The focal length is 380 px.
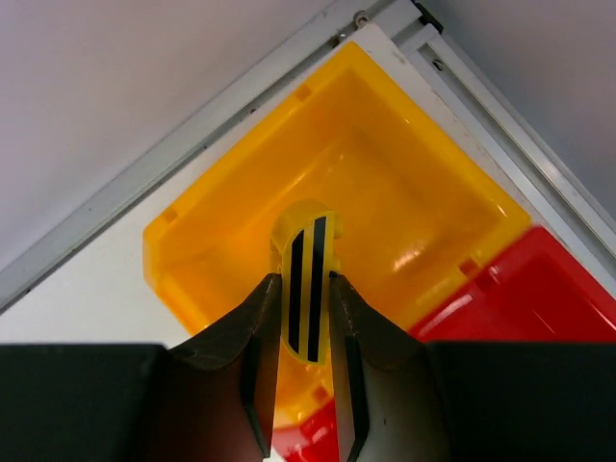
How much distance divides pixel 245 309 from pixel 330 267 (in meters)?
0.043

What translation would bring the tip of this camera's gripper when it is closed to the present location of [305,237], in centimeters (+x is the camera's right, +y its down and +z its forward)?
(0.0, -1.8, -1.4)

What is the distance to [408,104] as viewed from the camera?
6.87 inches

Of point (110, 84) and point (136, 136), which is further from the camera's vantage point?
point (136, 136)

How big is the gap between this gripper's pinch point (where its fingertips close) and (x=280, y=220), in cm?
2.6

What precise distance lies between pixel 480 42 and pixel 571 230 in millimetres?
143

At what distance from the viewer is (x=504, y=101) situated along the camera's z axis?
272 mm

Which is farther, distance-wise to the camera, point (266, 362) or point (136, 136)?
point (136, 136)

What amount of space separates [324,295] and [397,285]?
0.114 m

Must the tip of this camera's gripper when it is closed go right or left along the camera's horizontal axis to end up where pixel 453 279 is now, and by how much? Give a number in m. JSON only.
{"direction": "right", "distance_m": 0.066}

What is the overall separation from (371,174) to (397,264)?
0.200 feet

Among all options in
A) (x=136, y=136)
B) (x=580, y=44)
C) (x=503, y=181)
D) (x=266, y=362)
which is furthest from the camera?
(x=136, y=136)

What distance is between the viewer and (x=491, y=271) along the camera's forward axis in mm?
165

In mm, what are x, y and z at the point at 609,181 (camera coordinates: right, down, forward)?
(193, -30, 238)

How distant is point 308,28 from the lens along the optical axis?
282 mm

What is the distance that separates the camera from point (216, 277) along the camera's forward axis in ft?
0.827

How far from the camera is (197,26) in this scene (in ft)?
0.726

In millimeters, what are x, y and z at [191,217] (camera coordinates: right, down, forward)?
(-58, -6, 194)

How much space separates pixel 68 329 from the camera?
0.912 feet

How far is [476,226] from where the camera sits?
18.0cm

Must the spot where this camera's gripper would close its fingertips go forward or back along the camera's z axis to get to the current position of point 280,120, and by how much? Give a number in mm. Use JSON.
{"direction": "forward", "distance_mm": 34}

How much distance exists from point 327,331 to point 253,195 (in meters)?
0.112

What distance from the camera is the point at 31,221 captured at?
279 millimetres

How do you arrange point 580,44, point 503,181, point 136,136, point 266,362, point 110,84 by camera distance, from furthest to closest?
point 136,136 > point 503,181 > point 110,84 > point 580,44 > point 266,362

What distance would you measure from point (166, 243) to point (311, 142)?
99 millimetres

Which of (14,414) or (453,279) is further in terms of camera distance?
(453,279)

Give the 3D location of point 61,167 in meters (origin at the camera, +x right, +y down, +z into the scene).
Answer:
(-0.163, -0.041, 0.251)
